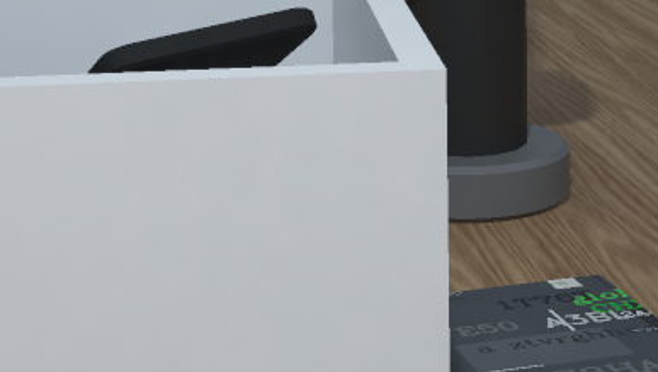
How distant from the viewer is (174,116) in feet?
1.976

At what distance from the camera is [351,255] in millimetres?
618

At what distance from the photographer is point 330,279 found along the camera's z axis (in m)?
0.620

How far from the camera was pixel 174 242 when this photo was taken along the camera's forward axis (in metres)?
0.613

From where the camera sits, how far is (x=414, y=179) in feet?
2.012

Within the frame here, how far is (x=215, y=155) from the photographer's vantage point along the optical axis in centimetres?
60.6
